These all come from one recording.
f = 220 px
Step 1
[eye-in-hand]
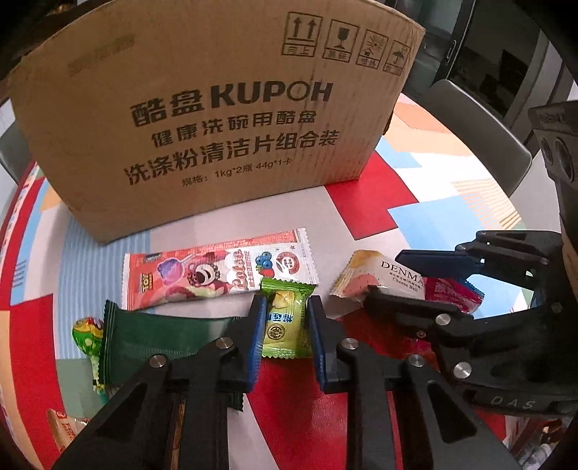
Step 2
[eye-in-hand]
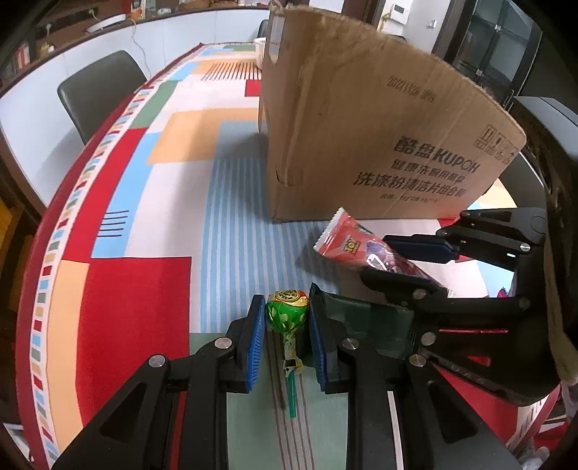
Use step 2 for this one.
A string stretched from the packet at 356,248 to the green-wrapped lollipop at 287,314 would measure 5.8 centimetres.
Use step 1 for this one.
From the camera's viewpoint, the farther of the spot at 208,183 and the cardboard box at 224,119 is the spot at 208,183.
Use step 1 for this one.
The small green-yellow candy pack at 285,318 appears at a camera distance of 11.2 centimetres.
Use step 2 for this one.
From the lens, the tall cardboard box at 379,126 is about 10.2 centimetres away.
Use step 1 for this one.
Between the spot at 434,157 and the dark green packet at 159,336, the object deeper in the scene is the spot at 434,157.
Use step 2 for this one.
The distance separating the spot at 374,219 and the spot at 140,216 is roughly 21.2 centimetres.
